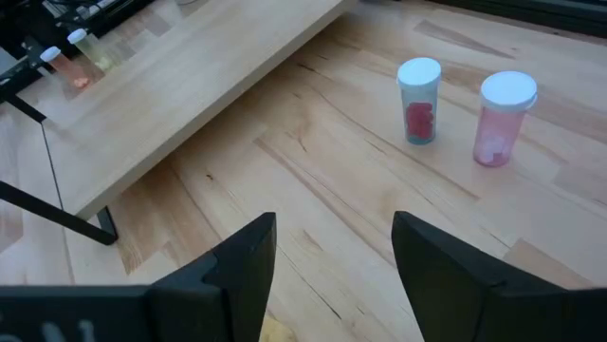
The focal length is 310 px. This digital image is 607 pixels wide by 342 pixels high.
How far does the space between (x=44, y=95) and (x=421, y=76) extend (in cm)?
62.6

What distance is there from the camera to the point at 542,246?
17.9 centimetres

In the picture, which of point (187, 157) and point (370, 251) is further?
point (187, 157)

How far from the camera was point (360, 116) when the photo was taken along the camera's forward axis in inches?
10.86

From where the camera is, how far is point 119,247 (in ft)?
0.897

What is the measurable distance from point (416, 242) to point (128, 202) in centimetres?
30.1

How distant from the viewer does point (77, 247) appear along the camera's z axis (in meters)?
0.290

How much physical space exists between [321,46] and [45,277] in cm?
35.9

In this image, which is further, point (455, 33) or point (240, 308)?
point (455, 33)

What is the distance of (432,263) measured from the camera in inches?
3.06

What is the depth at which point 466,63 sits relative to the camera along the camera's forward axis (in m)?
0.274

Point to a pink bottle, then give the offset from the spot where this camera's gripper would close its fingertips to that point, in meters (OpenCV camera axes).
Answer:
(503, 117), offset (0.100, -0.049, 0.065)

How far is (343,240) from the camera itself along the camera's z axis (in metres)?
0.217

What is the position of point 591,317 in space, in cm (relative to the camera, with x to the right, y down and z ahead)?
(3.6, 1.9, 3.9)

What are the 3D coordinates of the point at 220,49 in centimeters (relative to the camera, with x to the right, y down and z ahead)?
(-9.4, -12.9, 32.8)

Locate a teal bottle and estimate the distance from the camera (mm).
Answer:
[417, 99], 202 mm

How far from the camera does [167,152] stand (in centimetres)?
27.0

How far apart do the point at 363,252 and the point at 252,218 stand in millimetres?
93

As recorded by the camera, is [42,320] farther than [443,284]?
No
